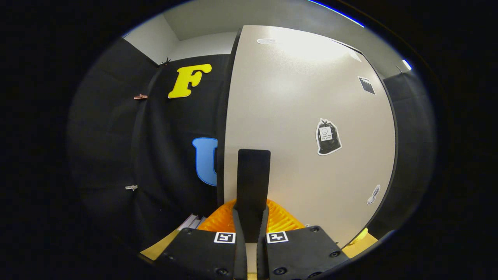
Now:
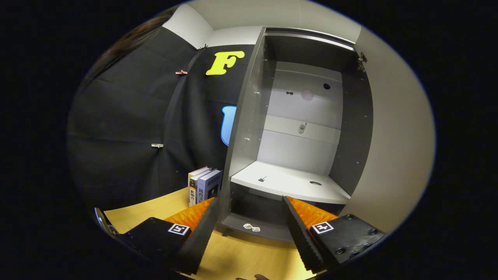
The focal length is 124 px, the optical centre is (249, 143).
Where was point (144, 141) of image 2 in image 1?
[116, 185]
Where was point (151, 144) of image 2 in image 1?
[125, 187]
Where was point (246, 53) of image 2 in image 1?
[214, 66]
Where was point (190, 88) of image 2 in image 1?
[152, 117]
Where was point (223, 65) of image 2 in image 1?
[187, 83]
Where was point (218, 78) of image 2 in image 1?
[183, 102]
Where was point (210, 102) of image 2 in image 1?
[177, 134]
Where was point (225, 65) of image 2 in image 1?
[190, 84]
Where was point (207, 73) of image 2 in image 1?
[169, 96]
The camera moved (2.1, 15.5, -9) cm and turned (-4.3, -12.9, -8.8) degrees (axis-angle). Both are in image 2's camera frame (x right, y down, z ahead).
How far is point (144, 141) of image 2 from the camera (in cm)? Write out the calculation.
Same point in image 1: (116, 185)
Lens distortion: too large to triangulate
Depth ≈ 64.7 cm
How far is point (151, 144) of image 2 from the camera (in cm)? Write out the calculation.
Same point in image 1: (125, 187)
Lens distortion: too large to triangulate
Depth ≈ 70.8 cm
